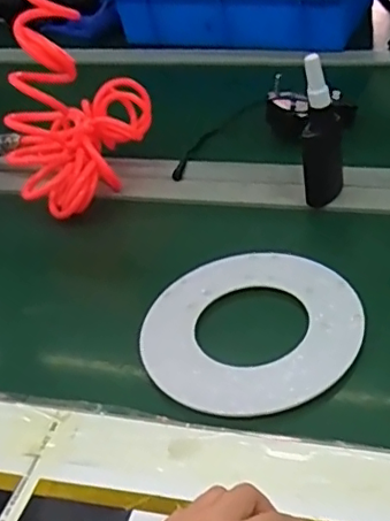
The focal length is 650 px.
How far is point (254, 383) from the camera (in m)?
0.572
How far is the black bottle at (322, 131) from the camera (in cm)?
67.0
